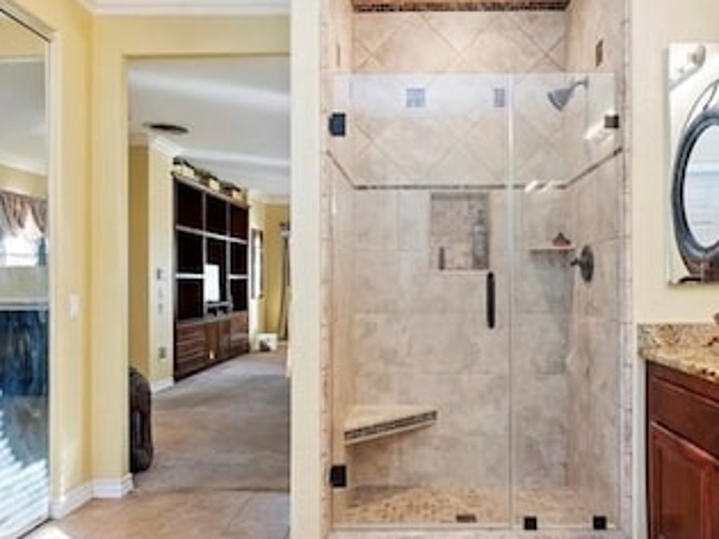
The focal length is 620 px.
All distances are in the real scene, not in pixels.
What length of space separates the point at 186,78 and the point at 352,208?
83.5 inches

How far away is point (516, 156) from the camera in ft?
10.9

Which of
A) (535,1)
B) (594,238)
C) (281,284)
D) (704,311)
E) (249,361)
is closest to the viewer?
(704,311)

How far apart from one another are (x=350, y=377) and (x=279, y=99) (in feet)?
8.91

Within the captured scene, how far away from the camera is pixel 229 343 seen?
9.34 m

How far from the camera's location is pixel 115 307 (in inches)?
142

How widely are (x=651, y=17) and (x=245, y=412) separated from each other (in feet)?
15.2

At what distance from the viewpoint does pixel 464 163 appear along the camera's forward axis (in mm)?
3446

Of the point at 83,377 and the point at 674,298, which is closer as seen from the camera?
the point at 674,298

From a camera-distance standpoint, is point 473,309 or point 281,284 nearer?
point 473,309

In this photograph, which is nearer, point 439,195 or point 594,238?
point 594,238

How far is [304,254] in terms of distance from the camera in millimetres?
2511

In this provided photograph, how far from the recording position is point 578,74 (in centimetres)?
299

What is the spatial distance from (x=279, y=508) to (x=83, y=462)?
110 cm

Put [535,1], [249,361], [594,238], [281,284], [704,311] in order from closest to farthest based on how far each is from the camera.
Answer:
[704,311] < [594,238] < [535,1] < [249,361] < [281,284]

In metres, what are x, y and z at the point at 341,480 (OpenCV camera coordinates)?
(-0.06, 0.92, 2.75)

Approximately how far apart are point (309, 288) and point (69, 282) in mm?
1569

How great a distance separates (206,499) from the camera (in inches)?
137

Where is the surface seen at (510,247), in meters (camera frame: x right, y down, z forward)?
(0.84, -0.12, 3.34)

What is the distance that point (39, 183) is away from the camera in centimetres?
324

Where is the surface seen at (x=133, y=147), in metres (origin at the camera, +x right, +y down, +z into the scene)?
(-2.30, -1.27, 6.69)

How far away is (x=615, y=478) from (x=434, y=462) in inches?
46.1

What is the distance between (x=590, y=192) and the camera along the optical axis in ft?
9.59
